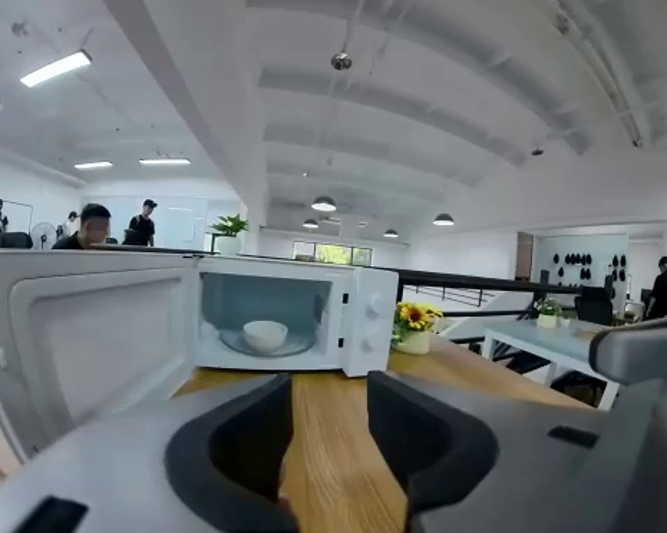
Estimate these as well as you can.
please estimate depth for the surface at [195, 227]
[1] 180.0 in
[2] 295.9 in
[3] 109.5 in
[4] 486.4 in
[1] 180.0 in
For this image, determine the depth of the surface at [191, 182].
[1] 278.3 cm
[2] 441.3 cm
[2] 441.3 cm
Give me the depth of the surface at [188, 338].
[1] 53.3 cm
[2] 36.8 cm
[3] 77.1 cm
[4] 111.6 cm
[2] 36.8 cm
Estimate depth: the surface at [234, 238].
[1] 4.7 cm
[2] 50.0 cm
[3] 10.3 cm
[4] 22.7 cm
[2] 50.0 cm
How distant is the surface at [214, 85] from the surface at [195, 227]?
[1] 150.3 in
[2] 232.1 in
[1] 150.3 in
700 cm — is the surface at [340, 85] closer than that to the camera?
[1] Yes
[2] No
[1] Yes
